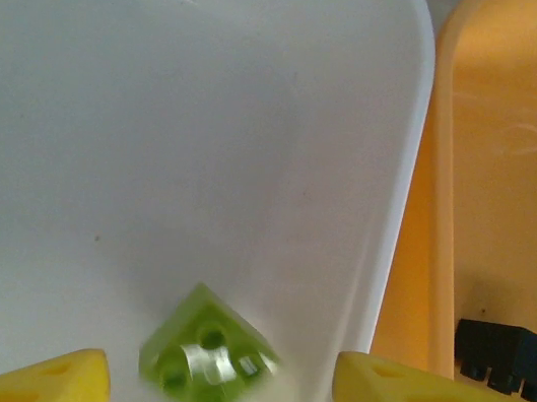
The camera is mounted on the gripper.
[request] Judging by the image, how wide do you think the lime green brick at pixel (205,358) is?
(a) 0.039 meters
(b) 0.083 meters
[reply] (a) 0.039 meters
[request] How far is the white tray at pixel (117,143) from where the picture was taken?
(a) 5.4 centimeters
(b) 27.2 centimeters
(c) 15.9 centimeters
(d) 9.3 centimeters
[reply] (c) 15.9 centimeters
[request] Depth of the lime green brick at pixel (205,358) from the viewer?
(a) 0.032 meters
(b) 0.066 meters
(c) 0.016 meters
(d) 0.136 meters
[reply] (d) 0.136 meters
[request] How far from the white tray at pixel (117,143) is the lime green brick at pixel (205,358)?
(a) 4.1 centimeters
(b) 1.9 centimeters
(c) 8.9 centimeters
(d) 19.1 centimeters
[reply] (c) 8.9 centimeters
